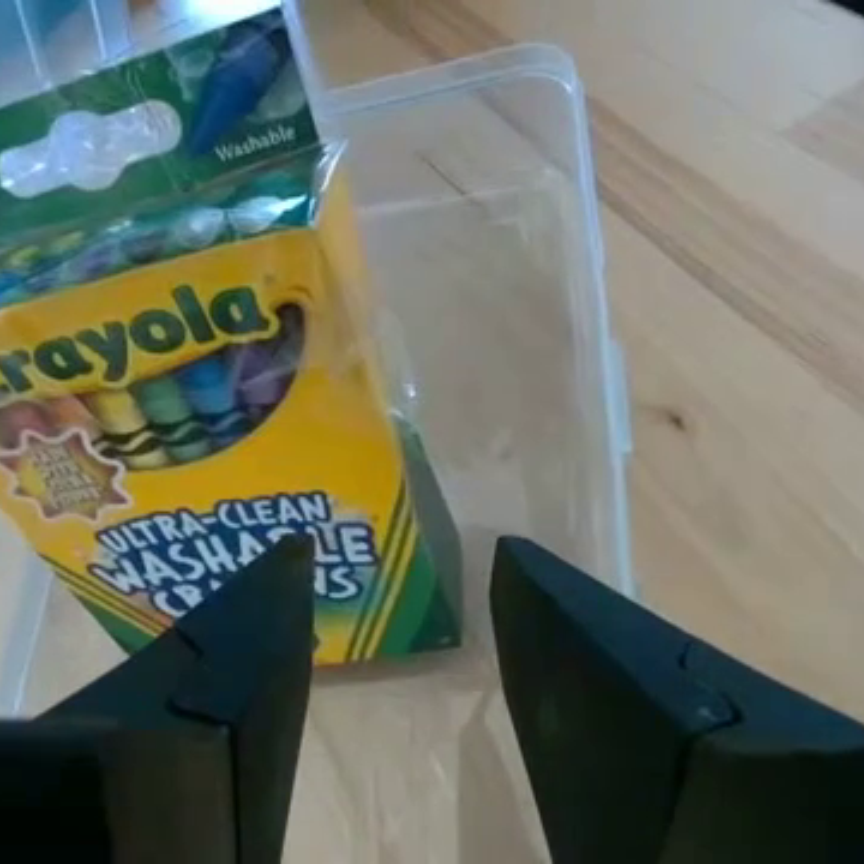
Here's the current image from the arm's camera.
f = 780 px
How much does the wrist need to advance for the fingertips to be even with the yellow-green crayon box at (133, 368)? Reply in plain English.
0.6 inches ahead.

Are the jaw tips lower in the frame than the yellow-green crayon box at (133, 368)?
Yes.

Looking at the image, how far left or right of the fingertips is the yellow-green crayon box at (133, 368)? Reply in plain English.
About 1.6 inches left.

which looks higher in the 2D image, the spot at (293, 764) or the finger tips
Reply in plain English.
The finger tips are higher in the 2D image.

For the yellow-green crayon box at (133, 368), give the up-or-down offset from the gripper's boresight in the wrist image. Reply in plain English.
That's 1.0 inches up, gripper frame.

